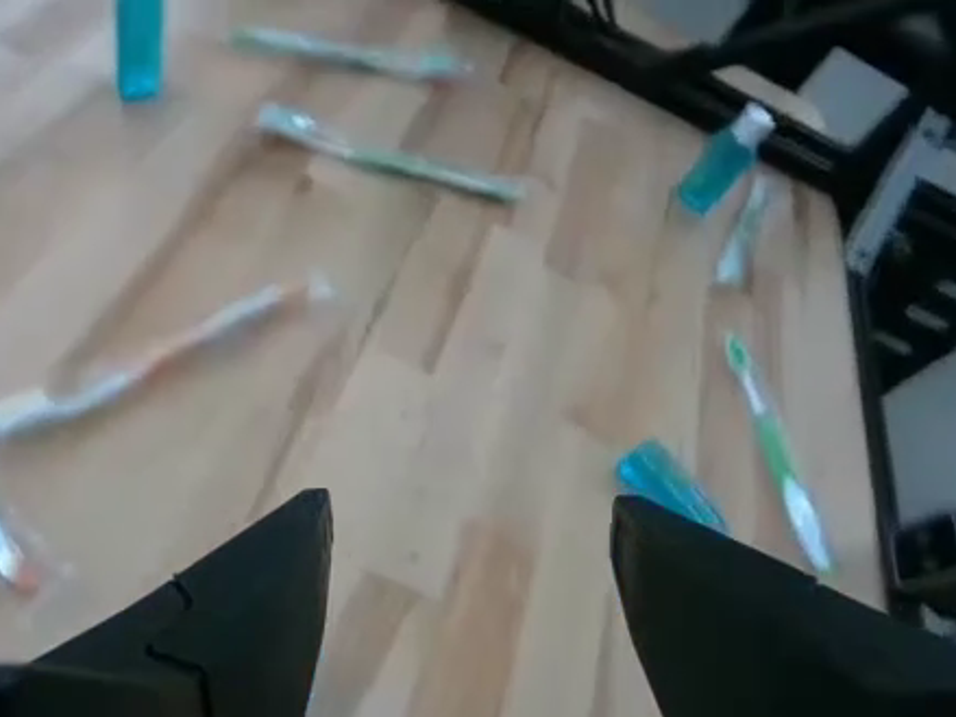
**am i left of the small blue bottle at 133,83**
No

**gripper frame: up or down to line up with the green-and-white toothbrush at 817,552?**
It's down in the gripper's frame.

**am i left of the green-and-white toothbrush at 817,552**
Yes

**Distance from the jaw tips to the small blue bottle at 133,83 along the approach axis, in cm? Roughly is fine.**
Looks like 37 cm.

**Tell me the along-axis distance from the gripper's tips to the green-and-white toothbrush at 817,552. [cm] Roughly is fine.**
25 cm.

